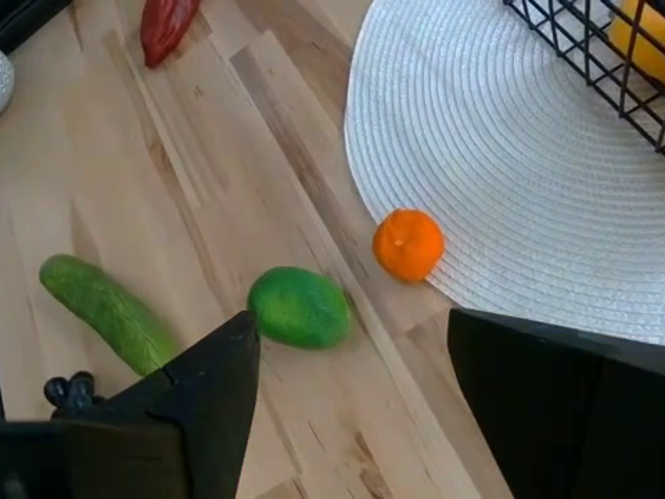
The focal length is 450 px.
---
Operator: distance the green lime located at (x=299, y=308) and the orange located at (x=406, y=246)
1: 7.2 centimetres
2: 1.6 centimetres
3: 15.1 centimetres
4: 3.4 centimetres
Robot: 1
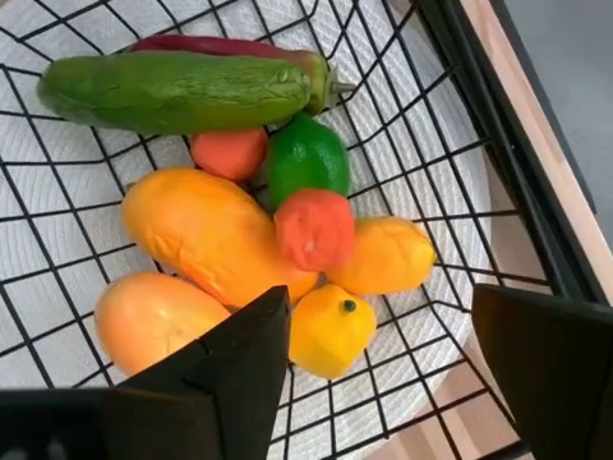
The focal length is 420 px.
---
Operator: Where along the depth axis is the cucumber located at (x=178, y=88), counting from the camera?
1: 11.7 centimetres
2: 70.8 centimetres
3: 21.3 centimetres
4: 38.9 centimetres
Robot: 3
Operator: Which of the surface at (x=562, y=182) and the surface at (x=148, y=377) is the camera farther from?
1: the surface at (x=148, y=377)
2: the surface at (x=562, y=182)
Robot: 2
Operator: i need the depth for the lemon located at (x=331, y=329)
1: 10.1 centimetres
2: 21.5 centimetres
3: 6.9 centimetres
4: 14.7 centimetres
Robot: 2
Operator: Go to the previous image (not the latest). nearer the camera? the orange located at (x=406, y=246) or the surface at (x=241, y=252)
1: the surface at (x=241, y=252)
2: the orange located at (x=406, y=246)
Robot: 2
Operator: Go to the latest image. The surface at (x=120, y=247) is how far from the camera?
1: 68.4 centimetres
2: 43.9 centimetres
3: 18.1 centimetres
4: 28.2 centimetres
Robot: 4
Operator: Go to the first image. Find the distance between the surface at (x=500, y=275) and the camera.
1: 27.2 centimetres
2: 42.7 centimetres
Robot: 1
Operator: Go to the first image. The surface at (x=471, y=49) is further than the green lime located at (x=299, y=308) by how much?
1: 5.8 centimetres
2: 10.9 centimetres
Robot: 1
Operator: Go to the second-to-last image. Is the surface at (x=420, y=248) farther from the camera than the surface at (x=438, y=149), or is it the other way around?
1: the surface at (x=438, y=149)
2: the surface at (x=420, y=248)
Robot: 1
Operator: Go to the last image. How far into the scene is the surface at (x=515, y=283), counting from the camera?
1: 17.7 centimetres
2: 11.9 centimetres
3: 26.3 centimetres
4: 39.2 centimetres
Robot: 3
